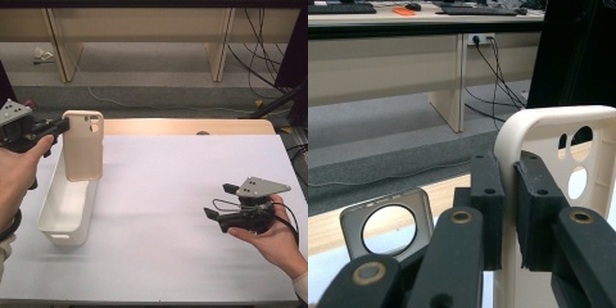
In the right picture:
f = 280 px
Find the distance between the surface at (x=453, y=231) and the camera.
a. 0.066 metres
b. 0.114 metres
a

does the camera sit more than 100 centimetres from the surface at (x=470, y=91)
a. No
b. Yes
b

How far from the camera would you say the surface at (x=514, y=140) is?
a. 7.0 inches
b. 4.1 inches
b

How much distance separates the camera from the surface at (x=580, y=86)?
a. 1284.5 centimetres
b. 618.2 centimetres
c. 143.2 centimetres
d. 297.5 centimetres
c

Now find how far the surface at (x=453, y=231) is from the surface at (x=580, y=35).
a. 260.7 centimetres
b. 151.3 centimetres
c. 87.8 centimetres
b

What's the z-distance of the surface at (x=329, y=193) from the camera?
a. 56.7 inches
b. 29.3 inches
a

